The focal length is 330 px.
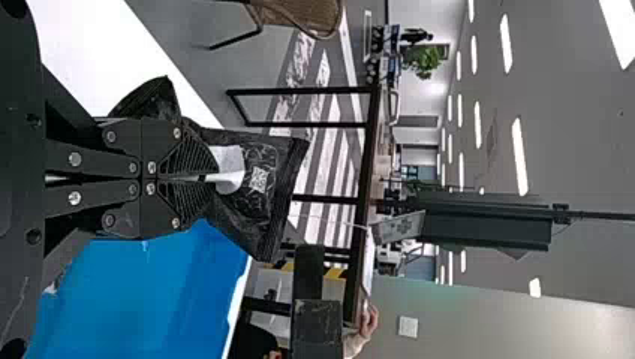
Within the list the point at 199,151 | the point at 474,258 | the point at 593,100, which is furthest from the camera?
the point at 474,258

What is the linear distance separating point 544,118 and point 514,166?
1.069 m

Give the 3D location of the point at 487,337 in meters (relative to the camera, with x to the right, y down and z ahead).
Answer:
(1.077, 1.013, 2.039)

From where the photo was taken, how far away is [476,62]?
725.0cm

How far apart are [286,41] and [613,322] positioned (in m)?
3.098

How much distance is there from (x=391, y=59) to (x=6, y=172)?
826.6 centimetres

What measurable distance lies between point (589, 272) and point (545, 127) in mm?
1900

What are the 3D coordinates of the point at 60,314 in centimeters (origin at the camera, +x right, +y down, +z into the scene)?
(-27.6, 14.7, 34.5)

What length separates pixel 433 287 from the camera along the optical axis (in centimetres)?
225.1

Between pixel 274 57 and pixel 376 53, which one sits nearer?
pixel 274 57

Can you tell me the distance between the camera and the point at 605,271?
8.727ft

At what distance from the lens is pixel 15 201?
0.086 meters

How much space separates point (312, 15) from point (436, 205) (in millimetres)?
1180

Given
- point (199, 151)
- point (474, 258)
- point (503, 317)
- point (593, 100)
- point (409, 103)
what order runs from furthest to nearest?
point (409, 103)
point (474, 258)
point (593, 100)
point (503, 317)
point (199, 151)

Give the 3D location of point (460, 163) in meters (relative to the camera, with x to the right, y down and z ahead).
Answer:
(3.394, -0.347, 7.693)

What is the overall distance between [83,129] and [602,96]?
12.980ft

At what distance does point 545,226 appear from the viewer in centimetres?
167.8

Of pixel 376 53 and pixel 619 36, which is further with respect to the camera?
pixel 376 53

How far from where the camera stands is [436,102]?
877.7 centimetres

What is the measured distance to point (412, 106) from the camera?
28.929 feet

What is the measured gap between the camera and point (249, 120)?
7.495 ft

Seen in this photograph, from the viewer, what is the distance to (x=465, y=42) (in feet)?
26.786

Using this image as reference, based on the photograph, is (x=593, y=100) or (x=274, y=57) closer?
(x=274, y=57)
